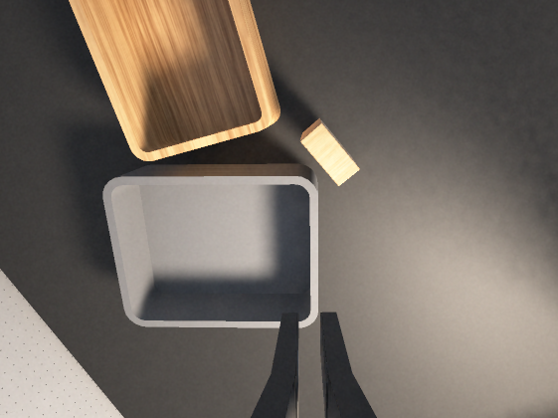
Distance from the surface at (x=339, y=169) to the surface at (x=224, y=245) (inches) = 7.7
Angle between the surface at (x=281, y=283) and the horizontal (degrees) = 0
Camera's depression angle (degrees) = 70
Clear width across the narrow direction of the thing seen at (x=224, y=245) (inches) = 6.5
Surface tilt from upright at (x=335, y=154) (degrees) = 90
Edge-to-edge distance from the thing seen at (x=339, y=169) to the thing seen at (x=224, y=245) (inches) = 0.8
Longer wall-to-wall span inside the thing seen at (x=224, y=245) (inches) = 8.3
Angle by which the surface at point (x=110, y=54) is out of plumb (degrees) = 0
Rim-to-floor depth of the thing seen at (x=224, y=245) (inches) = 2.3
